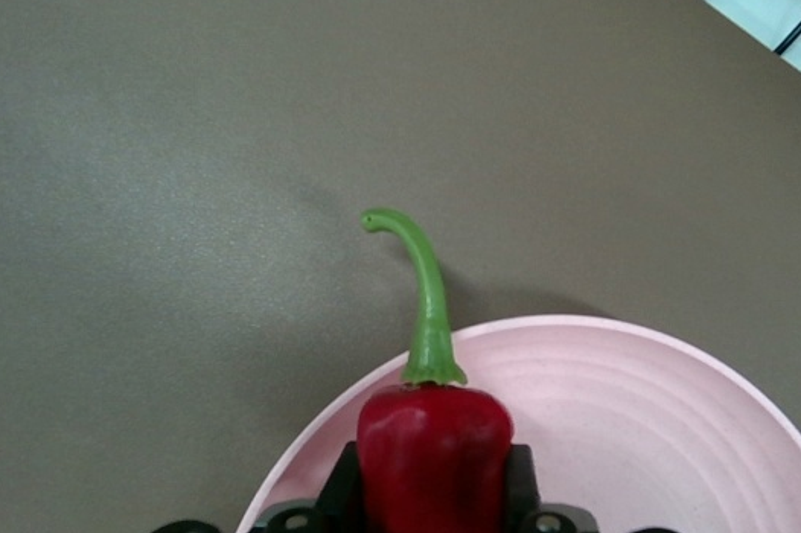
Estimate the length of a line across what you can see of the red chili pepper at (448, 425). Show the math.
Real size ≈ 3.8 cm
Opposite edges: (359, 422), (512, 428)
Size in pixels = √((512 − 359)² + (428 − 422)²) = 153 px
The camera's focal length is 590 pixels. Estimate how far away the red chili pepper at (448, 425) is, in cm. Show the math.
Distance from the camera = focal length × real size ÷ size in pixels = 590 × 3.8 ÷ 153 = 14.7 cm
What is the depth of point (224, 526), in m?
0.185
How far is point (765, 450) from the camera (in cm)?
19.0
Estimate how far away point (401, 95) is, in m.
0.207
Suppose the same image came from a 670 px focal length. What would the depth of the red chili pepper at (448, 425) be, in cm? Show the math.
Distance from the camera = focal length × real size ÷ size in pixels = 670 × 3.8 ÷ 153 = 16.6 cm
